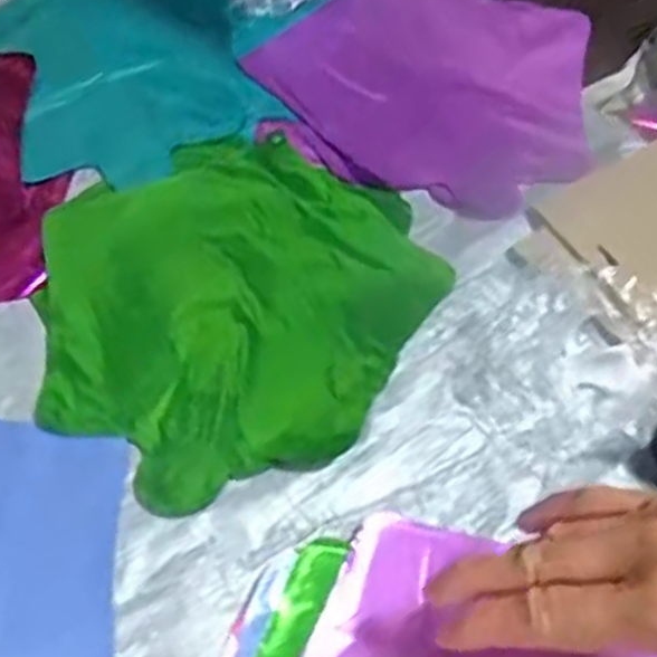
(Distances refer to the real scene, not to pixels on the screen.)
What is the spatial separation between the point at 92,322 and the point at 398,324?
172 mm

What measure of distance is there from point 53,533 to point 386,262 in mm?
243

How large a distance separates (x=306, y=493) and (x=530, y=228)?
0.777 ft

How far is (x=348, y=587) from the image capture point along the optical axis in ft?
1.267

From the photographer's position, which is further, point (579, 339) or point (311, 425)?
point (579, 339)

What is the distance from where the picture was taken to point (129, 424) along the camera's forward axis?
43.7 centimetres

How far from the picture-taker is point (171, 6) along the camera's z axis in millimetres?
639

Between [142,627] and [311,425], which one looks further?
[311,425]

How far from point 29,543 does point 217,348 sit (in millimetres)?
140

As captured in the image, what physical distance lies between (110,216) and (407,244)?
0.609 ft

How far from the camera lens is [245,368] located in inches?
18.24

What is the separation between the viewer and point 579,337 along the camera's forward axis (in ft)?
1.592

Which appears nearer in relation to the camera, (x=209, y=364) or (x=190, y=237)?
(x=209, y=364)

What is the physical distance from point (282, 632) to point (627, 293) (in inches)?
10.60

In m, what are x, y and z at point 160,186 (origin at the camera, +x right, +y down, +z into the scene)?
(-0.108, -0.092, 0.550)

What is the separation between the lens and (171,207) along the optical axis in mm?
536

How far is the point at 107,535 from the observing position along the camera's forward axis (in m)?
0.404

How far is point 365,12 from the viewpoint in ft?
2.228

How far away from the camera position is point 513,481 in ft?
1.411

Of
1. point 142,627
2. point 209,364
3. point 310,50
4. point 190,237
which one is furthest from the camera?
point 310,50

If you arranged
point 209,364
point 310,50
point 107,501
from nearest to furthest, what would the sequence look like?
1. point 107,501
2. point 209,364
3. point 310,50

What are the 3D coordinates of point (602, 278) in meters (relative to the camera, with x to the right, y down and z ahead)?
(0.162, -0.029, 0.495)

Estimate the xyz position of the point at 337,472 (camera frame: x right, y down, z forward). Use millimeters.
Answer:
(5, 72, 425)
